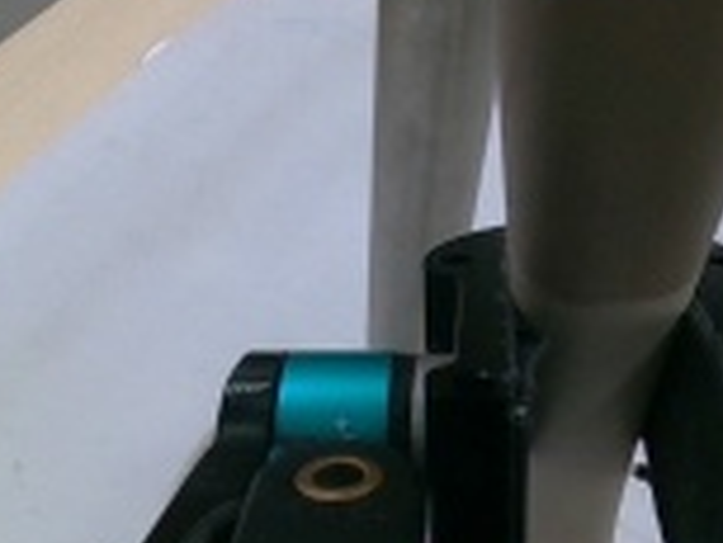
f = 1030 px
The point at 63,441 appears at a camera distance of 0.365 meters.
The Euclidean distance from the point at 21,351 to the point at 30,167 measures 0.084 meters.
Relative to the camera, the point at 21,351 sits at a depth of 0.384 meters.
